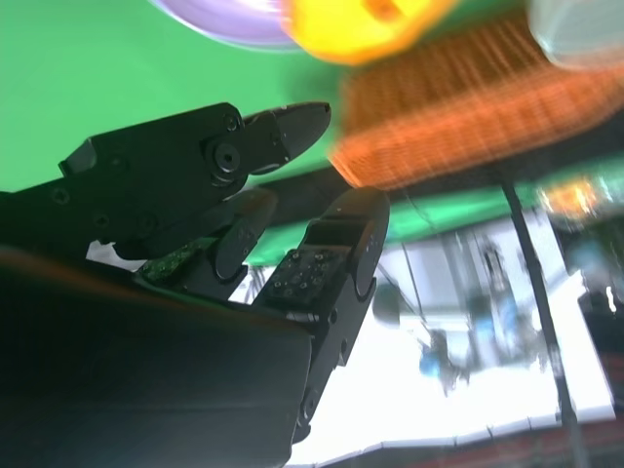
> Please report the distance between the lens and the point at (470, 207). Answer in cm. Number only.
101.4
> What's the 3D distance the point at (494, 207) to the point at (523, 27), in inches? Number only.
33.1
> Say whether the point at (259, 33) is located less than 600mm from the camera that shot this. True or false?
True
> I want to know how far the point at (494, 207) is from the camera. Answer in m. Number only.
1.078
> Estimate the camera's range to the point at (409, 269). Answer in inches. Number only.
75.9
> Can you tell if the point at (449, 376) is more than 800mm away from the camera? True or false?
True
